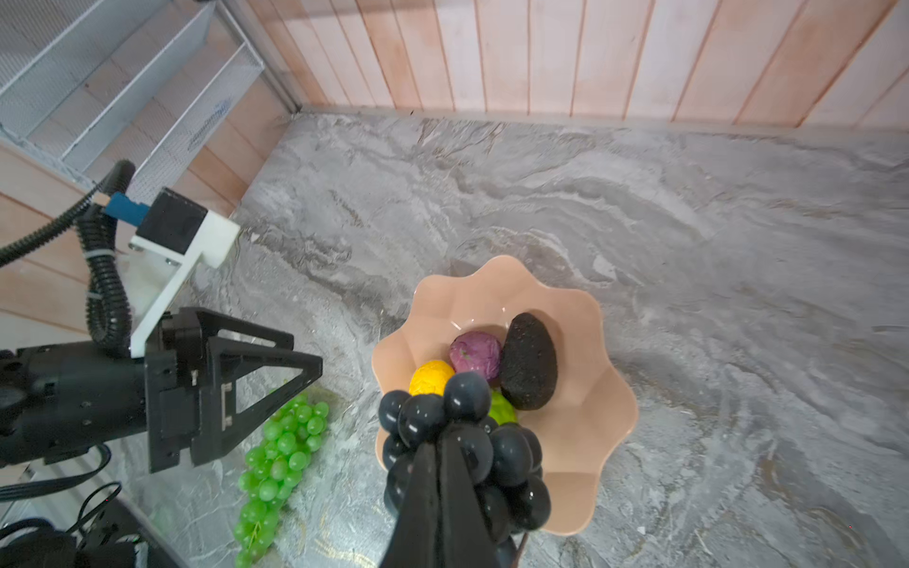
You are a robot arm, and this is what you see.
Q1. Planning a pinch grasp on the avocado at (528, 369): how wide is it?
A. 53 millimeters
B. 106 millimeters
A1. A

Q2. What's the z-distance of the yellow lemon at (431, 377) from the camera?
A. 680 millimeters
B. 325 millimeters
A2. B

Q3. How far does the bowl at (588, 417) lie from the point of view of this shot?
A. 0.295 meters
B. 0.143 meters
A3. A

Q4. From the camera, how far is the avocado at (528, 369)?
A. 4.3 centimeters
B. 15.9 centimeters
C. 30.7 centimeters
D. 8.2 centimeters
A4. C

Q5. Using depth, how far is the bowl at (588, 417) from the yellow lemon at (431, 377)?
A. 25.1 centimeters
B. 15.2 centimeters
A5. B

